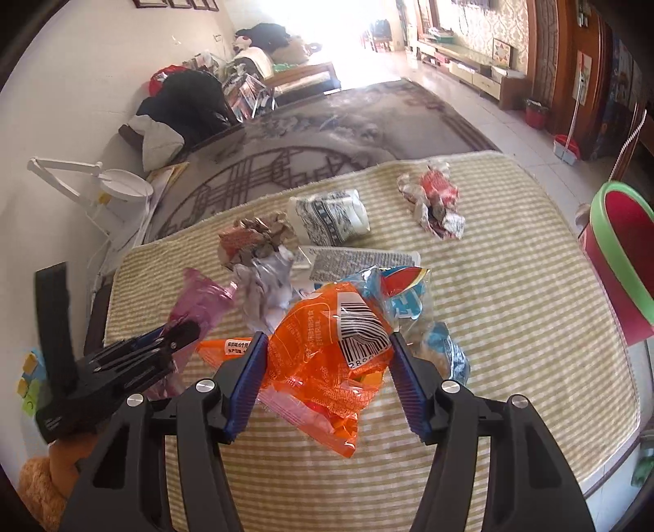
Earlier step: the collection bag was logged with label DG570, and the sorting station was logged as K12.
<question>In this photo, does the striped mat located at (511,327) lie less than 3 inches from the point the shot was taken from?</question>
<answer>No</answer>
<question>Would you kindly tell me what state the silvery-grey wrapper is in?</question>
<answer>Crumpled up</answer>
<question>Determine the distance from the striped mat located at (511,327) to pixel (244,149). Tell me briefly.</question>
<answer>Approximately 22.3 inches.</answer>
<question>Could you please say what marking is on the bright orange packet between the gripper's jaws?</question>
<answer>It has a black and white barcode printed on it.</answer>
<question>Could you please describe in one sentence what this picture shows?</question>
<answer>A robot gripper reaches over a pile of crumpled wrappers on a checked cloth laid on a dark carved table, with a tiled room in the background.</answer>
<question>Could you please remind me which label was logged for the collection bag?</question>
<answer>DG570</answer>
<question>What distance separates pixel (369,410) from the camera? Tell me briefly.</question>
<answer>Looks like 7.6 inches.</answer>
